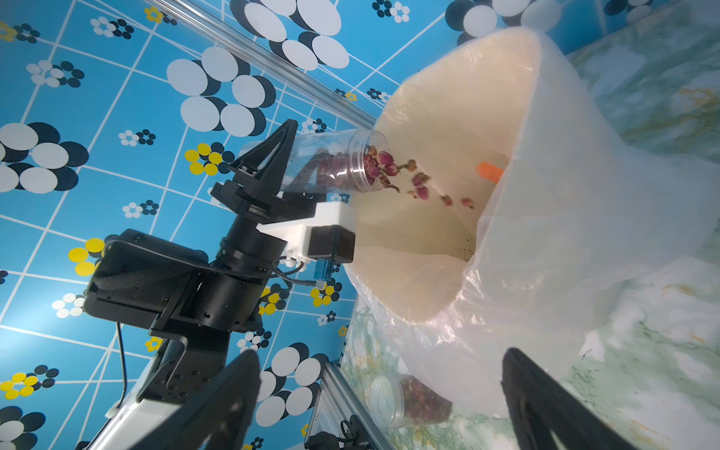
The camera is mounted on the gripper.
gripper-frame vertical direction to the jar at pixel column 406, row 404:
down
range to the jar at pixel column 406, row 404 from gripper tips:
0.337 m
